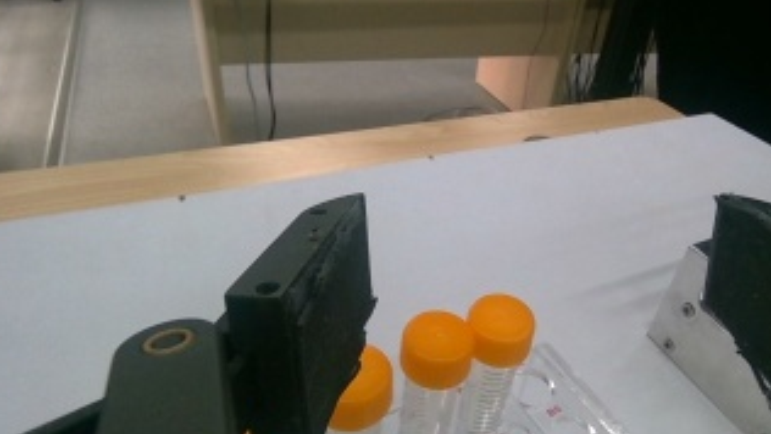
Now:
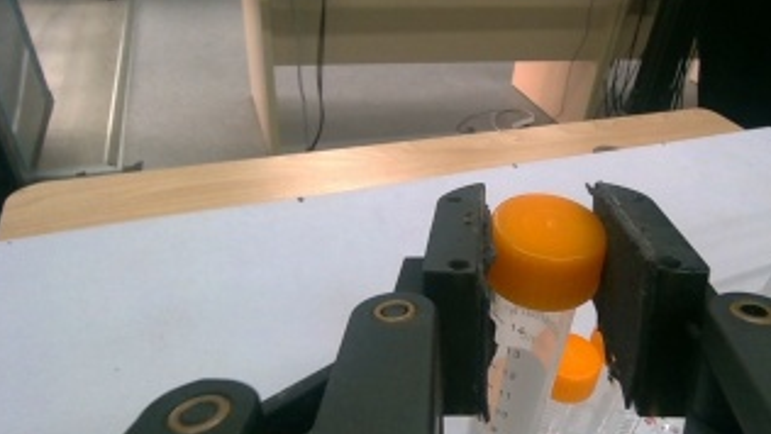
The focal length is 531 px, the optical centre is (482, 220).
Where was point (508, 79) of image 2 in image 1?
[472, 76]
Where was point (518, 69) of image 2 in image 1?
[482, 66]
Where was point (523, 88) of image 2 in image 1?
[487, 86]
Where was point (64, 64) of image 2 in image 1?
[2, 68]
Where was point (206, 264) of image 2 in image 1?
[52, 273]
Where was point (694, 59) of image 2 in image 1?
[652, 52]
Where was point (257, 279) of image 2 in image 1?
[110, 287]
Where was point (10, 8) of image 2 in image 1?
out of view
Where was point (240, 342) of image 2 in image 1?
[72, 361]
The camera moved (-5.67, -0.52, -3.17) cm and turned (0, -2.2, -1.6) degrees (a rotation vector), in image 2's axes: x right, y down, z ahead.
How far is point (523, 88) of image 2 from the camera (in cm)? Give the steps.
Same point in image 1: (487, 86)
Lens distortion: small
Without the rotation = (487, 86) rotated by (0, 2.2, 1.6) degrees = (511, 86)
Parallax in x = 511 - 523 = -12 px
Pixels from centre = 511 - 482 = 29 px
Depth = (focal length × move right - pixels from centre × move ahead) / parallax = (531 × (-5.67) - 29 × (-3.17)) / (-12) = (-3010.77 - (-91.93)) / (-12) = -2918.84 / (-12) = 243.2 cm
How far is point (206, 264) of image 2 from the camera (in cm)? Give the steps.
Same point in image 1: (52, 273)
Lens distortion: small
Without the rotation = (52, 273) rotated by (0, 2.2, 1.6) degrees = (84, 260)
Parallax in x = 84 - 206 = -122 px
Pixels from centre = 84 - 482 = -398 px
Depth = (focal length × move right - pixels from centre × move ahead) / parallax = (531 × (-5.67) - (-398) × (-3.17)) / (-122) = (-3010.77 - 1261.66) / (-122) = -4272.43 / (-122) = 35.0 cm
